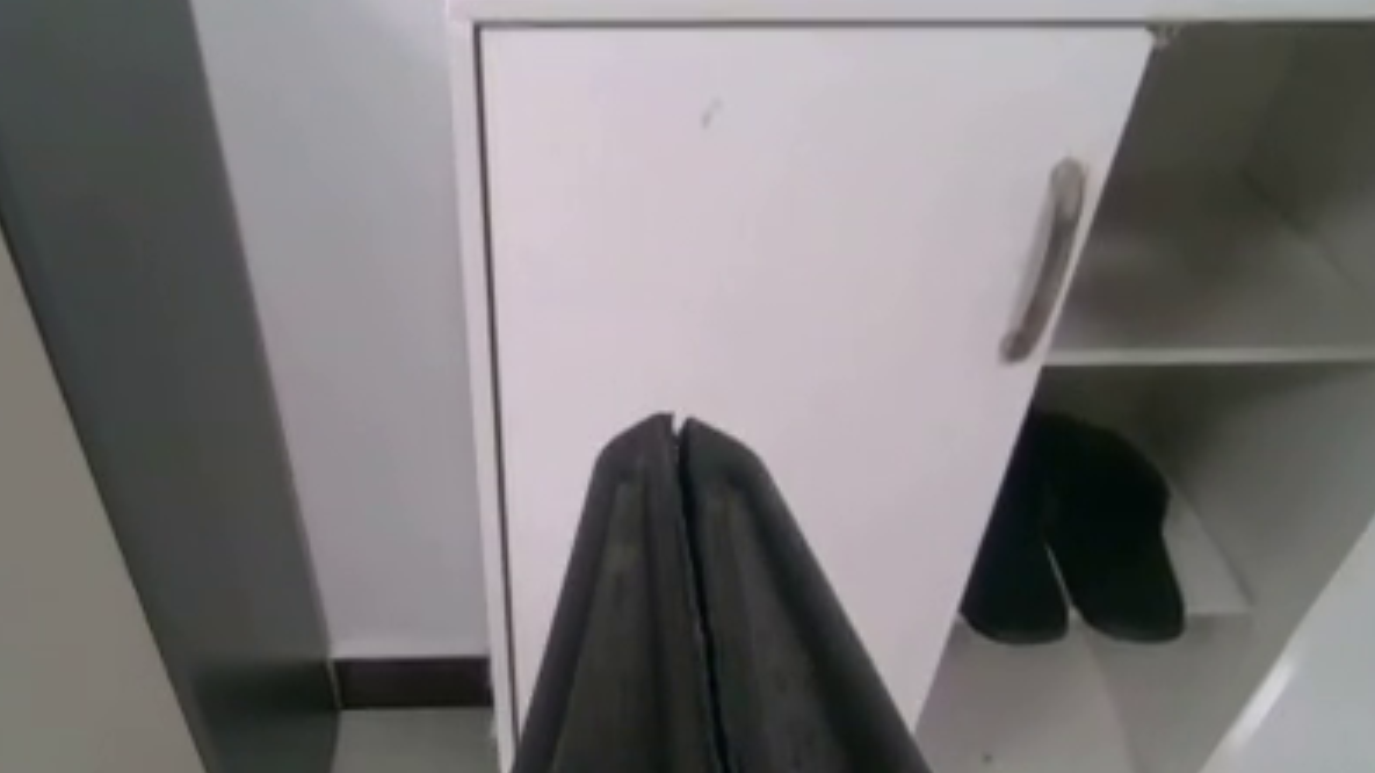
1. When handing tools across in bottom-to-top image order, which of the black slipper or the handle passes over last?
the handle
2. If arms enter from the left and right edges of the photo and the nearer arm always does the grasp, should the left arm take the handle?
no
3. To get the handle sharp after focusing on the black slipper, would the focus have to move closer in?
yes
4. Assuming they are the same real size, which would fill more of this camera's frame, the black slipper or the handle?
the handle
